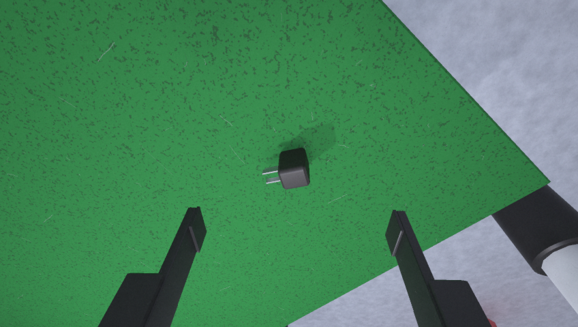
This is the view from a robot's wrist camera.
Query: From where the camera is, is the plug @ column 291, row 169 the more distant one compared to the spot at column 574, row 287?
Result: No.
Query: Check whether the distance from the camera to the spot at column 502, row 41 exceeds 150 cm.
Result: No.
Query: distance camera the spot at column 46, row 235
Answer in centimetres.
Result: 39.0 cm.
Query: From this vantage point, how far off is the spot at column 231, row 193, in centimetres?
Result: 33.0 cm.
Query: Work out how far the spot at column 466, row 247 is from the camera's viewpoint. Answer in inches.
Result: 73.5 in.
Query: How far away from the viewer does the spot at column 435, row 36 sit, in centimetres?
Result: 107.8 cm.
